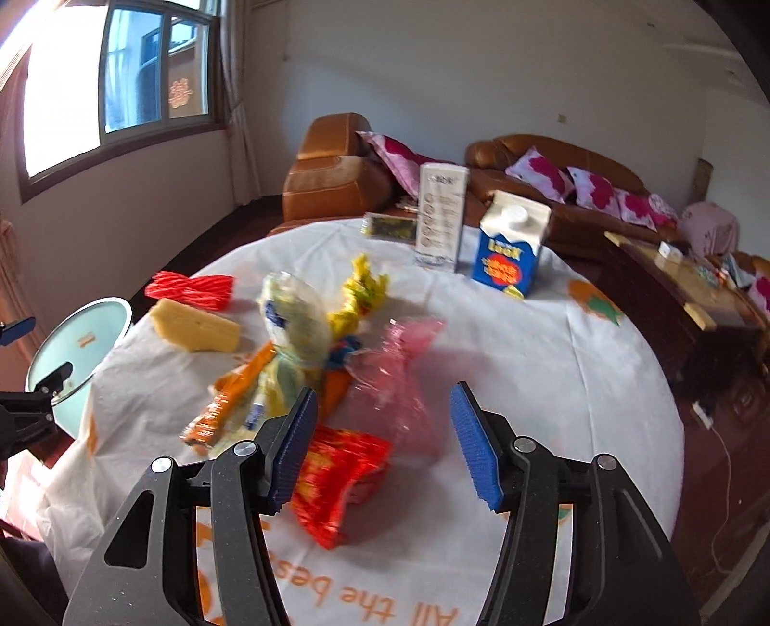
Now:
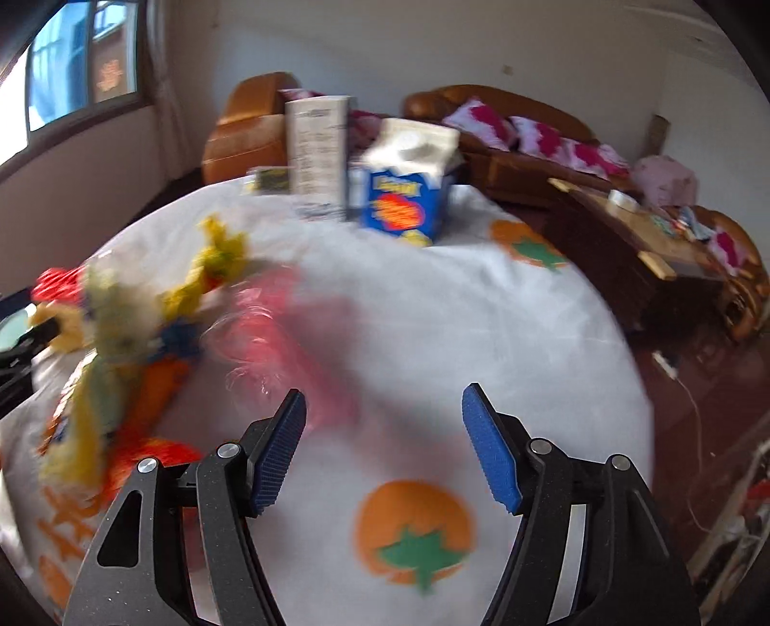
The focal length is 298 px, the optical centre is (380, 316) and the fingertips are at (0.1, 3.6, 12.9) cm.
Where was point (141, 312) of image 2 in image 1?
[321, 327]
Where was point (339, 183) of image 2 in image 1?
[454, 241]
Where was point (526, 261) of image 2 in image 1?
[595, 314]
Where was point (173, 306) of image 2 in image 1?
[339, 327]
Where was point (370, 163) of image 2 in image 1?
[485, 228]
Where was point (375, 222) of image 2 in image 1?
[485, 277]
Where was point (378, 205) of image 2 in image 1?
[486, 263]
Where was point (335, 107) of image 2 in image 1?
[459, 178]
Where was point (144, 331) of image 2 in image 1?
[324, 344]
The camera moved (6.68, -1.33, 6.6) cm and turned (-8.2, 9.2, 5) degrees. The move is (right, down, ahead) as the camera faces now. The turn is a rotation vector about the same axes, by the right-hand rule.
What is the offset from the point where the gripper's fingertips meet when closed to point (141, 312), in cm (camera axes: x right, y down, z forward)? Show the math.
Same point in image 1: (321, 327)
Lens distortion: too large to triangulate
Depth by eye ≈ 13.7 cm
Right of the camera ≈ -14.4 cm
Down from the camera ≈ -0.2 cm
Offset = (right, down, depth) - fingertips = (-14.4, -0.2, 13.7) - (0.1, 3.6, 12.9) = (-14.5, -3.8, 0.8) cm
Would the fingertips close on that exact spot? no
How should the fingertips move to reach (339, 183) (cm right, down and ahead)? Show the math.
Same point in image 1: (454, 241)
Lens distortion: too large to triangulate
Depth by eye ≈ 27.6 cm
Right of the camera ≈ -4.2 cm
Down from the camera ≈ -13.3 cm
Offset = (right, down, depth) - fingertips = (-4.2, -13.3, 27.6) - (0.1, 3.6, 12.9) = (-4.3, -16.9, 14.7) cm
Would the fingertips close on that exact spot? no
